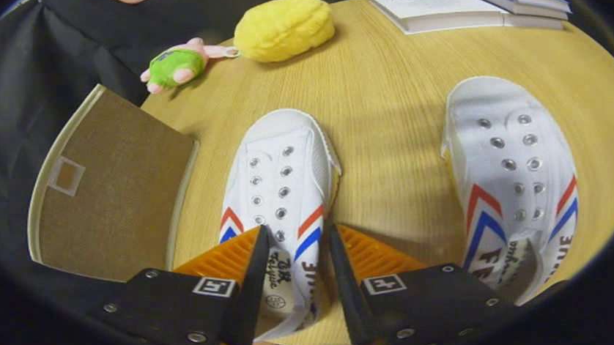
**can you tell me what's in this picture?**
a gripper with orange fingers is over a wood-look table with two white sneakers with red and blue stripes, a brown panel-like object, a yellow plush, a small pink and green toy and some books.

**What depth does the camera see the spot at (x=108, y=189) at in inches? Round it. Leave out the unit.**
6

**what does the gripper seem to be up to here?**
handling a shoe

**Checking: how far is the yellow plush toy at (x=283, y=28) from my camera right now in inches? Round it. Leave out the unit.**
9

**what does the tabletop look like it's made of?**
it looks like light wood or a wood-grain laminate.

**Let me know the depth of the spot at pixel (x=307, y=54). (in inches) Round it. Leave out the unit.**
11

